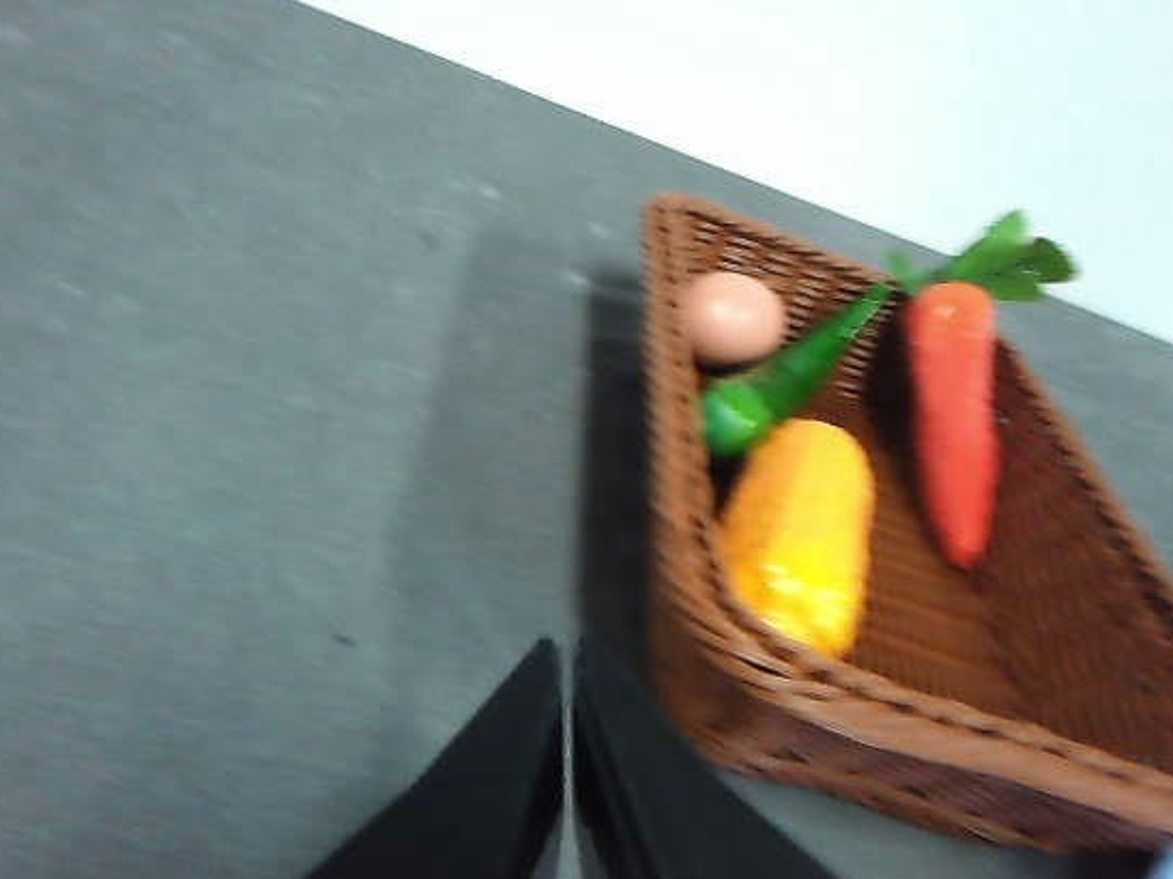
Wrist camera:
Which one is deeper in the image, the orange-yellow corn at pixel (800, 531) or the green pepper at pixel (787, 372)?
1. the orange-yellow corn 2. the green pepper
2.
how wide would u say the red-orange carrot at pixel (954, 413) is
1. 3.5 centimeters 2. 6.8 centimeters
1.
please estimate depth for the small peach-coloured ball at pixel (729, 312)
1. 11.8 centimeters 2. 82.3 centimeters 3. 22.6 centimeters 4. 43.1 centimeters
4.
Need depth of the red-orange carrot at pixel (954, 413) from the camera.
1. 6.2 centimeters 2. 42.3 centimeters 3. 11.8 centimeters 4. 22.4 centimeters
2.
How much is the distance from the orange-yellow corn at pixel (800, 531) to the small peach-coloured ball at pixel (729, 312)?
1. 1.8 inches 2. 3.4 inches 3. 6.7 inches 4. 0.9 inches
3.
